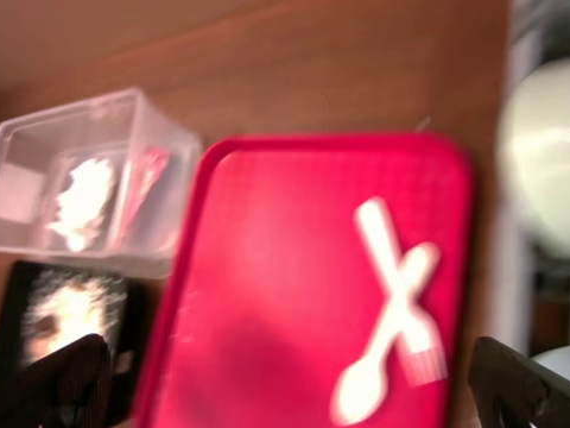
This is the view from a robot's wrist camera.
how far is the red serving tray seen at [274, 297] in front of gripper along the direction its pointing
Reply in plain English. -> 24.3 centimeters along the approach axis.
Is the red serving tray left or right of the gripper, and by how much? Reply in plain English. -> Maybe 1.5 centimeters to the left.
